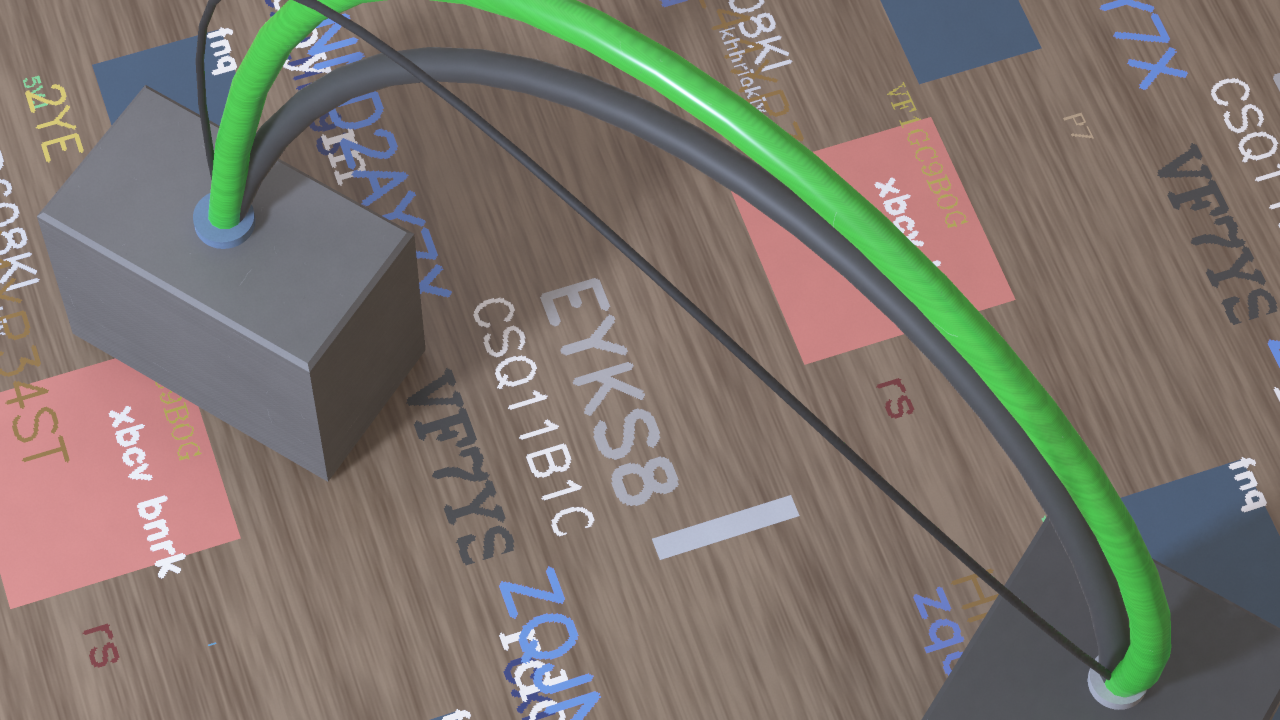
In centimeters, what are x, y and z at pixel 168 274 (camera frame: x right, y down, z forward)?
(-17.8, -3.2, 119.2)

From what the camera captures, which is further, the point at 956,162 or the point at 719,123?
the point at 956,162

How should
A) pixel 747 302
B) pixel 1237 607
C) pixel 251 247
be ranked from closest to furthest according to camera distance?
1. pixel 1237 607
2. pixel 251 247
3. pixel 747 302

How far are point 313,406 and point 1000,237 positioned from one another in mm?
307

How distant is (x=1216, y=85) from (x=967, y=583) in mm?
262

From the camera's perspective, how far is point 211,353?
1.218 metres

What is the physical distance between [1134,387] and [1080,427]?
30mm

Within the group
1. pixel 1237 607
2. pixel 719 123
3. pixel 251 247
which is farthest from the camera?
pixel 251 247

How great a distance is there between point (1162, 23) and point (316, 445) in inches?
16.52

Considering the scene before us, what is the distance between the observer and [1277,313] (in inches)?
51.33

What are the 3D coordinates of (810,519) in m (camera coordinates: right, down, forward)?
(0.068, 0.064, 1.257)

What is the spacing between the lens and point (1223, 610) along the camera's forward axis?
109.8cm

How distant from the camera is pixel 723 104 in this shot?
975 mm

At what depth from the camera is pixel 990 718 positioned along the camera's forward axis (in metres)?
1.078

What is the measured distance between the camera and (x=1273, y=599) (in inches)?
48.97

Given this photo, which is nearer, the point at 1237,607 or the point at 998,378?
the point at 998,378

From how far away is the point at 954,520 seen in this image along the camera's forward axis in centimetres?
125.8

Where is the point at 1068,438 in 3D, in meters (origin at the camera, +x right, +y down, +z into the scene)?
(0.134, 0.025, 0.984)

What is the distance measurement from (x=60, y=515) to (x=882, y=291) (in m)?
0.391

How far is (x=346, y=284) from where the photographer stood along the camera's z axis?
1.191 metres

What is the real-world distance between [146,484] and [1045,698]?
1.269ft

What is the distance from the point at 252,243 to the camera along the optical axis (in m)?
1.199
